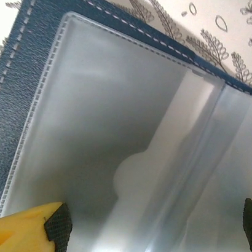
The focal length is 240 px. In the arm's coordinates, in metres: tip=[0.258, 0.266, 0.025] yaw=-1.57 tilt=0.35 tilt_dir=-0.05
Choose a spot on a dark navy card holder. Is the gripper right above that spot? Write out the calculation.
Dark navy card holder: pixel (18, 91)
Spot straight below the gripper: (156, 202)
Error right in the image ≈ -0.056 m
Error up in the image ≈ 0.048 m
Image right, in the arm's axes = (cos(yaw), sin(yaw)) = (cos(-1.57), sin(-1.57)) = (0.001, -1.000)
Image up, in the arm's axes = (-sin(yaw), cos(yaw)) = (1.000, 0.001)
Move = error right * image right + error up * image up = -0.056 * (0.001, -1.000) + 0.048 * (1.000, 0.001) = (0.048, 0.056) m
Target = tip + move = (0.258, 0.266) + (0.048, 0.056) = (0.306, 0.322) m
Distance to move = sqrt(0.048^2 + 0.056^2) = 0.074 m
Lined up (within 0.02 m)? 0.074 >= 0.02, so no
